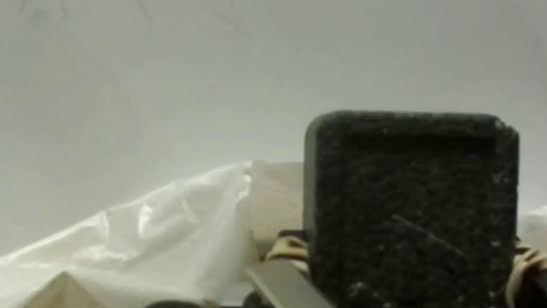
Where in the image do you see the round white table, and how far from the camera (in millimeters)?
(171,32), 231 millimeters

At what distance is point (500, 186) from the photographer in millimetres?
150

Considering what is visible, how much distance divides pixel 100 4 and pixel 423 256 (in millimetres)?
148

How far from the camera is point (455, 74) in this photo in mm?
276

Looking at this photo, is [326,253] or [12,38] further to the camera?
[12,38]

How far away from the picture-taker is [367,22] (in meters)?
0.263

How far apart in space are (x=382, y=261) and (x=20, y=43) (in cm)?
14.6

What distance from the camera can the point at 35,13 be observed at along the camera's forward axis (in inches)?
8.41

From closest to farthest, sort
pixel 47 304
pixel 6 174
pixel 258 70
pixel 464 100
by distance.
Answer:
pixel 47 304
pixel 6 174
pixel 258 70
pixel 464 100

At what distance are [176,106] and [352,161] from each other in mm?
98

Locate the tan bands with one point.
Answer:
(291,251)

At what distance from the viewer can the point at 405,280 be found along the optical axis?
0.146 m

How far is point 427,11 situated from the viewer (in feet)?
0.901

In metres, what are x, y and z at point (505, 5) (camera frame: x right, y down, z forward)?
(0.113, -0.072, 0.292)

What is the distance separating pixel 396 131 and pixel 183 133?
0.327ft

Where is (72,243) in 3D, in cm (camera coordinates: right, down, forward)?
(-6.6, 3.0, 19.7)

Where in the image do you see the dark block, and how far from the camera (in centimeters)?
(417, 213), 14.9 centimeters

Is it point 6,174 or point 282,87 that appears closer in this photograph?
point 6,174

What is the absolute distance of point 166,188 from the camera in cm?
21.5

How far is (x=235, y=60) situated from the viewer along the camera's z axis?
0.782 feet
